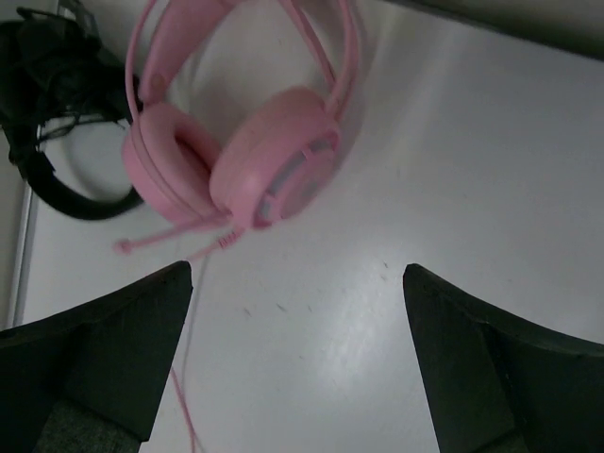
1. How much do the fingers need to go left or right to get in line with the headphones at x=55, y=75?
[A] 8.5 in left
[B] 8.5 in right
A
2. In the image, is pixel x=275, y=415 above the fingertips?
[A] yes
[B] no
B
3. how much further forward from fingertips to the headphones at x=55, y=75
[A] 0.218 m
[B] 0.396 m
A
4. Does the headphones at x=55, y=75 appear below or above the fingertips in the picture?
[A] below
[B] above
B
